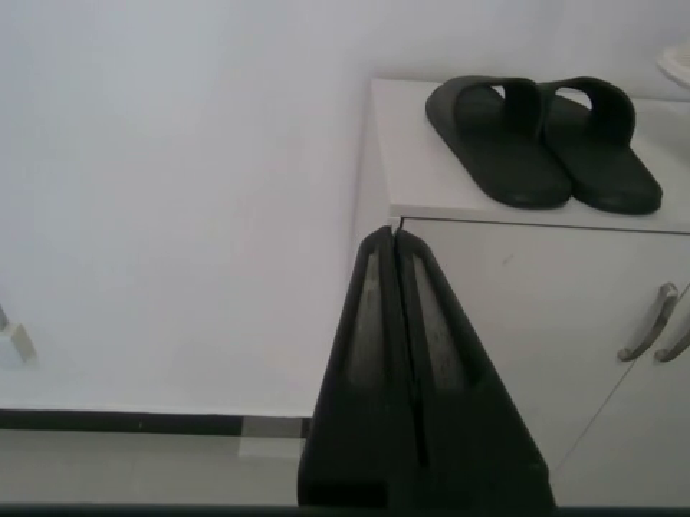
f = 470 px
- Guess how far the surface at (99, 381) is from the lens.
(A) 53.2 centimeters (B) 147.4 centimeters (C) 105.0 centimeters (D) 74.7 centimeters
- (D) 74.7 centimeters
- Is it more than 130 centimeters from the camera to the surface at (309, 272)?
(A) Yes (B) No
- (B) No
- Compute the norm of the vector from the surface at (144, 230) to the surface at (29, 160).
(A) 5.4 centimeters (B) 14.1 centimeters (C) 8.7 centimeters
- (B) 14.1 centimeters
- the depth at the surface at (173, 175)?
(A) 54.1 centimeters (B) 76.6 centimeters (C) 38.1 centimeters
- (A) 54.1 centimeters
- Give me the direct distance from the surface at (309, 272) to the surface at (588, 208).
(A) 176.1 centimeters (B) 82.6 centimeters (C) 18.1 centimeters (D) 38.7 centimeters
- (D) 38.7 centimeters
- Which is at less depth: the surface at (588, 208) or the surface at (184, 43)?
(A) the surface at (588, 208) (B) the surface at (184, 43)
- (A) the surface at (588, 208)
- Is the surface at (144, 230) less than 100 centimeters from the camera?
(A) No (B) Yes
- (B) Yes
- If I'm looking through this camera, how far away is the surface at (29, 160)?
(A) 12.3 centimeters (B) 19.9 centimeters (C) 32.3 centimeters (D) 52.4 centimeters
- (D) 52.4 centimeters
